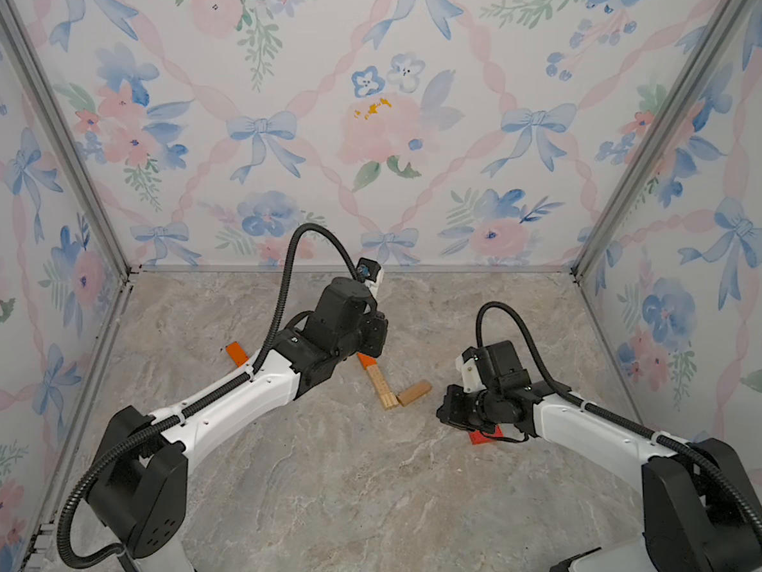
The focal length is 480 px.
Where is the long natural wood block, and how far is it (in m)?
(384, 390), 1.003 m
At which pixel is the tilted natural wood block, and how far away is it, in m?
(415, 392), 1.004 m
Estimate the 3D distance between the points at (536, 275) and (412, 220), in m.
0.36
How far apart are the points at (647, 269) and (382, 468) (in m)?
0.71
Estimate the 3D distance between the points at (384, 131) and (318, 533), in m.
0.79
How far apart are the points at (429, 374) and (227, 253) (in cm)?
58.8
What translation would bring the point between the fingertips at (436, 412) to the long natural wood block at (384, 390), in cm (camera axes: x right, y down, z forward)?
-9.0, -3.0, 8.2
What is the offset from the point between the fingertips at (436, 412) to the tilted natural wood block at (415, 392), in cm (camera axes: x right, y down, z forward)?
-2.5, -2.6, 8.3
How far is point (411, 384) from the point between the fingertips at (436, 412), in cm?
11.2
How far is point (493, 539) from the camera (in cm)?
83.0
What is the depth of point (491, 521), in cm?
85.2
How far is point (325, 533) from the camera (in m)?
0.83
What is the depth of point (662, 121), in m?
0.94
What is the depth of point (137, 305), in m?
1.16
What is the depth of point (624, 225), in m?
1.11
